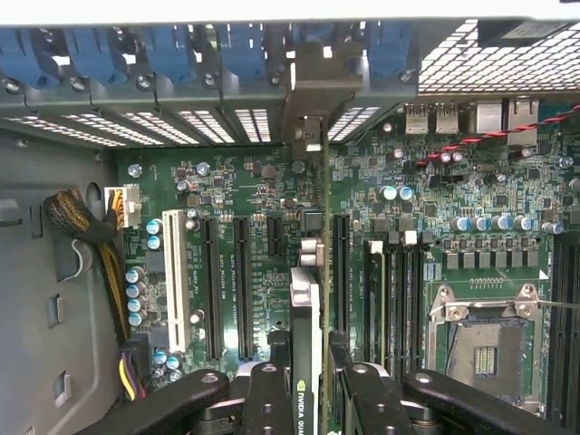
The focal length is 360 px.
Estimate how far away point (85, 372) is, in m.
0.189
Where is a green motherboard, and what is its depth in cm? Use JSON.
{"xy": [255, 190], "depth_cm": 22.1}
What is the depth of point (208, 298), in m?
0.223
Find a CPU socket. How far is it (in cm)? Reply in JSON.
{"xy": [485, 349], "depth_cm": 23.2}
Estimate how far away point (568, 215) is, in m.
0.227
